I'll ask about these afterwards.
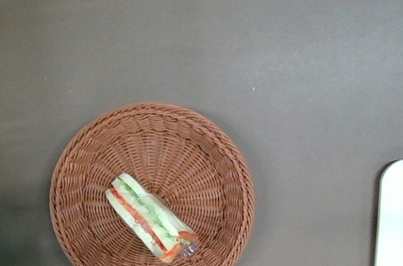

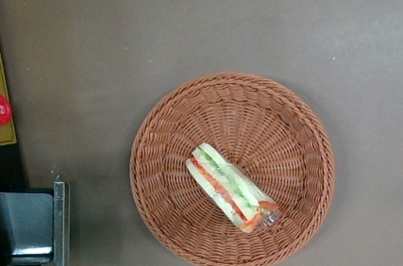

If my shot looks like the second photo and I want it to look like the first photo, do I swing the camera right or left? right
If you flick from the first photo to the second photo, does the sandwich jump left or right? right
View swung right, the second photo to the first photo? yes
